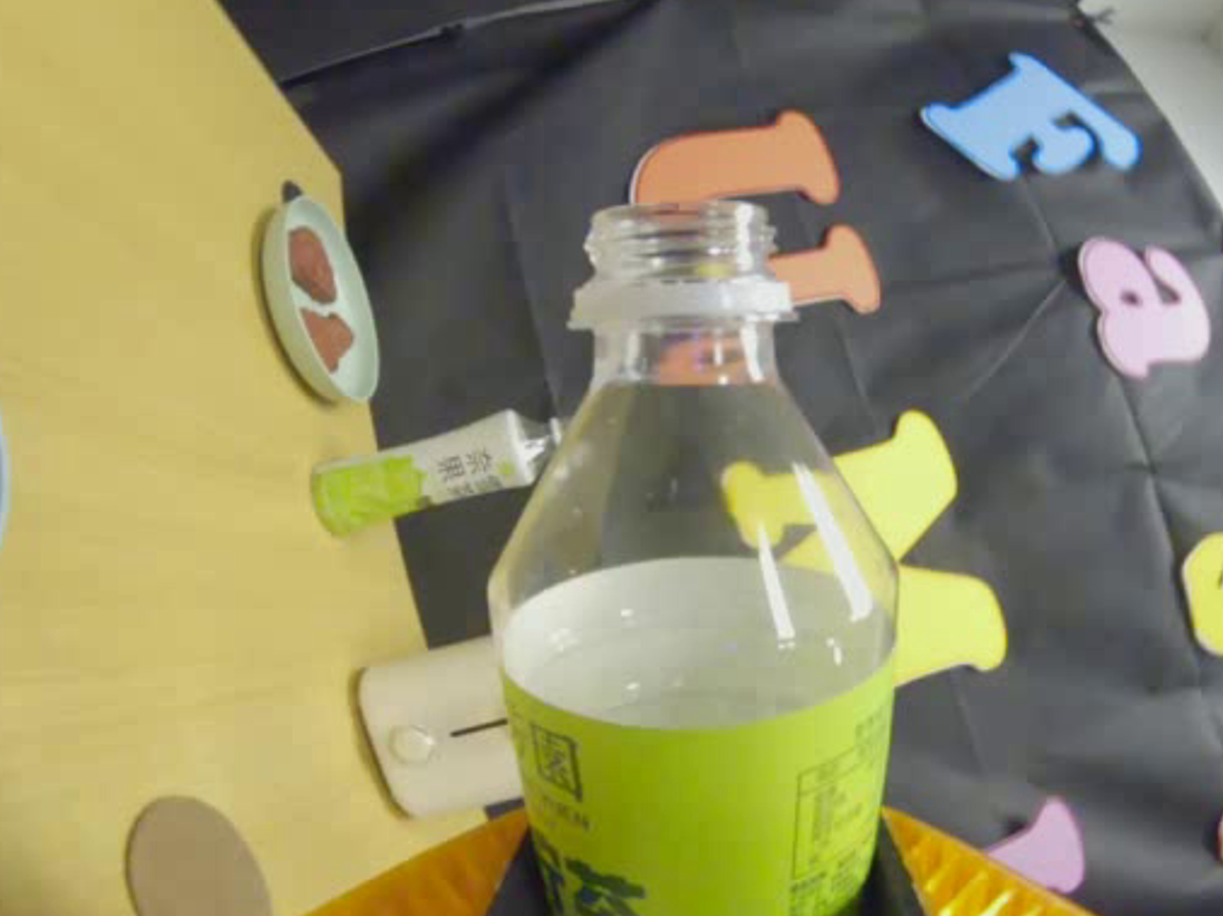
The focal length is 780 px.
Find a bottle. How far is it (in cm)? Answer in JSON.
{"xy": [692, 574], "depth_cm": 9.7}
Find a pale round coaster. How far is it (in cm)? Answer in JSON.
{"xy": [199, 888], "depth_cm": 27.3}
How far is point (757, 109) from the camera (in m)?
0.93
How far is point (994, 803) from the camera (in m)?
0.82
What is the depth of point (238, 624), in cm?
43.8
